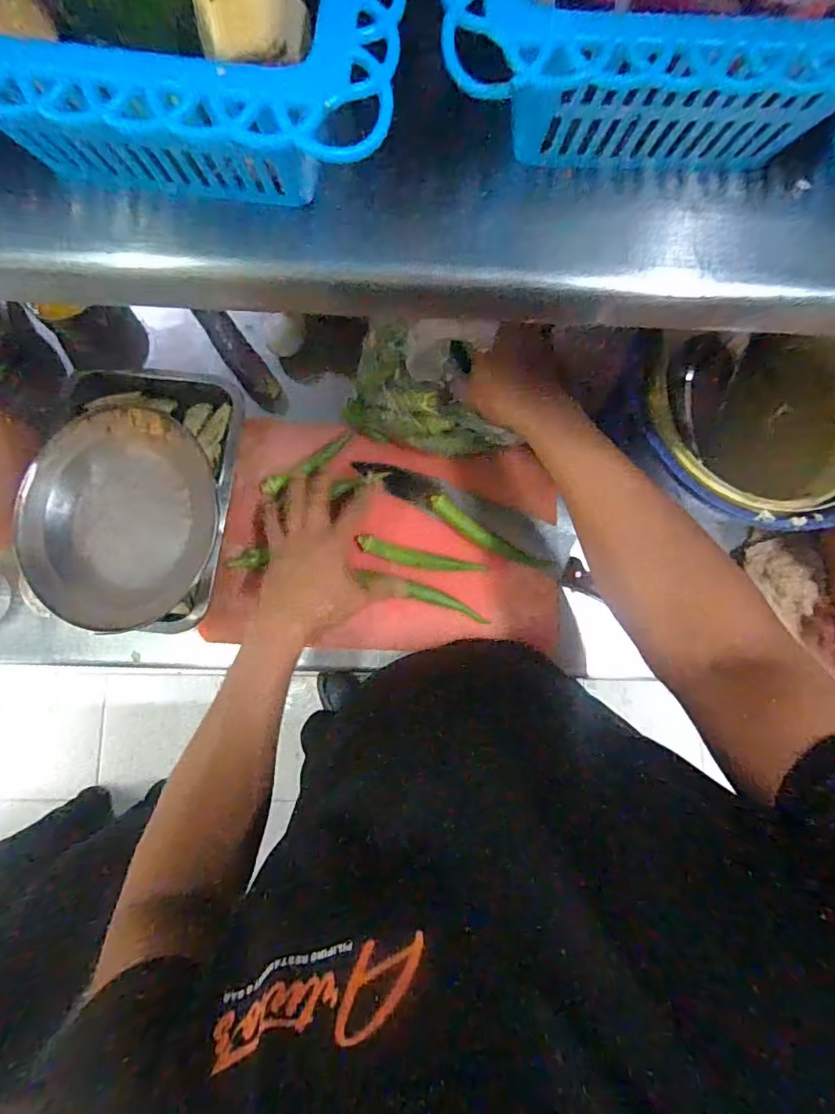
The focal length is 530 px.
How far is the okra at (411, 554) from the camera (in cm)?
53.5
